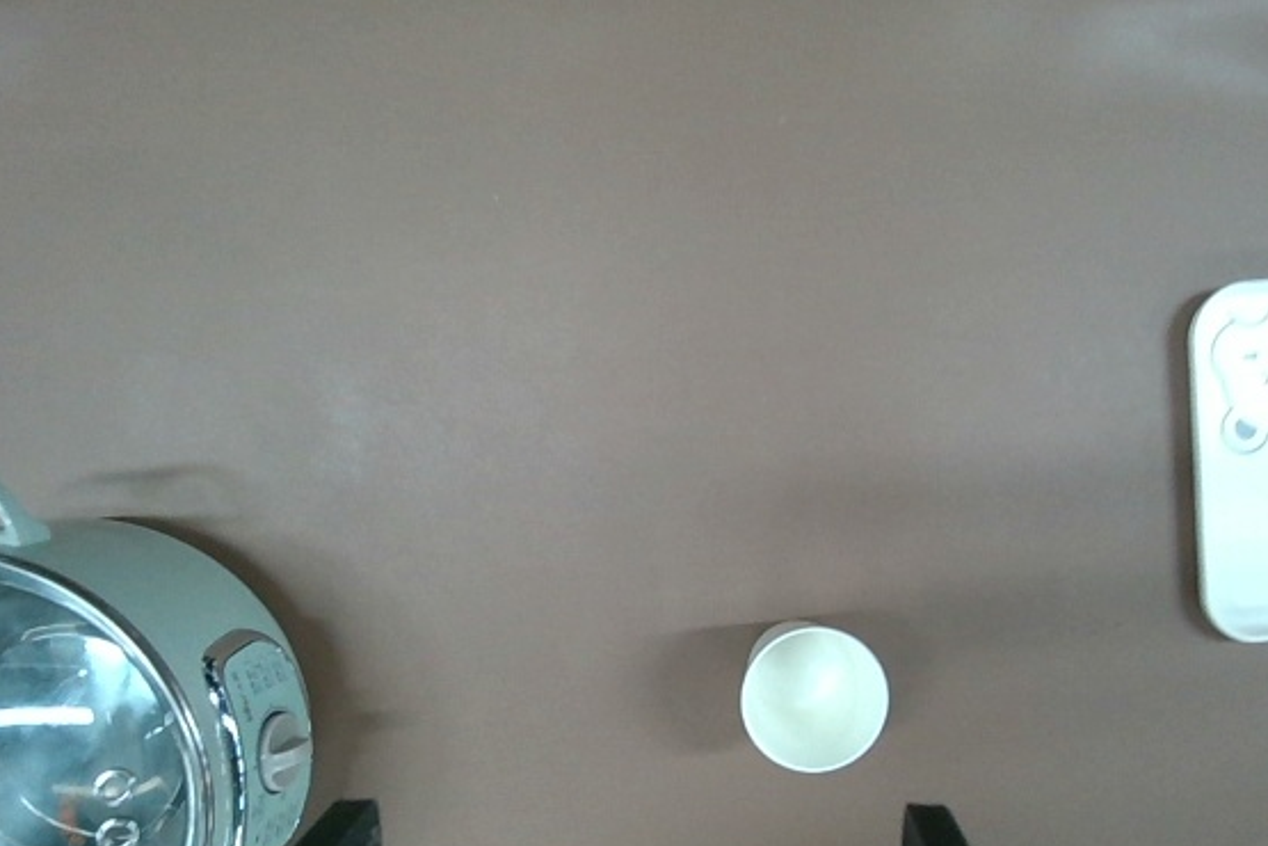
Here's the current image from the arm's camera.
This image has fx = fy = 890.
Can you estimate how wide the cup at <814, 689> actually is? Use a full sentence. The cup at <814, 689> has a width of 7.7 cm.
